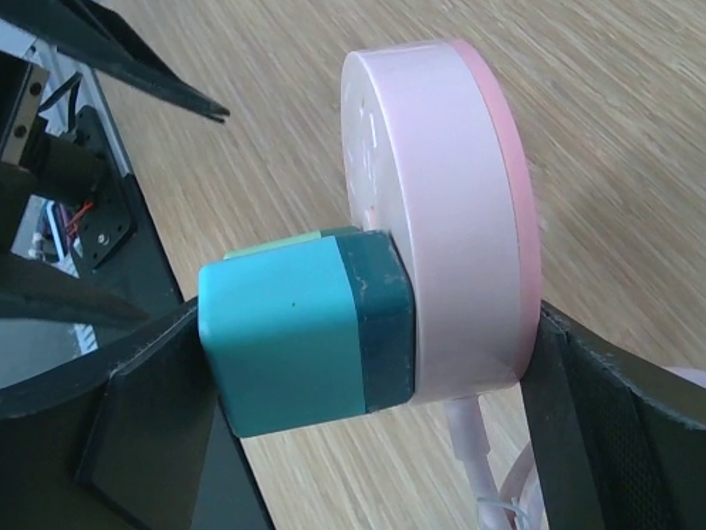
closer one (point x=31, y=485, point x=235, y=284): Point x=31, y=485
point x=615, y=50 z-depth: 12.4 inches
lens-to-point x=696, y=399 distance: 3.1 inches
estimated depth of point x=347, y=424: 14.4 inches
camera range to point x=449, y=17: 15.2 inches
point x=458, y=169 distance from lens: 4.4 inches
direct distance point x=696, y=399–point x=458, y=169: 2.3 inches
